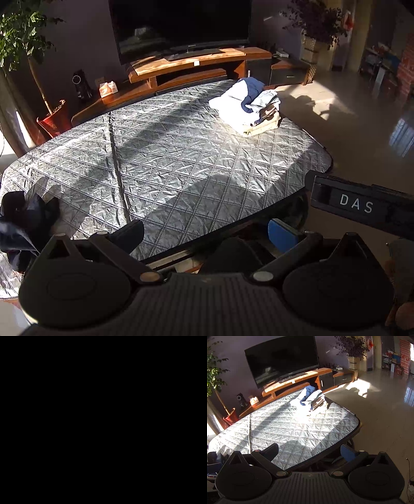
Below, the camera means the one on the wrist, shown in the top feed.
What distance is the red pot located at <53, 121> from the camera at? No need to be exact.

933 mm

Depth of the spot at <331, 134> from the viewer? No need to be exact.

1257 mm

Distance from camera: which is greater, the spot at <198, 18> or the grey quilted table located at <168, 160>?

the spot at <198, 18>

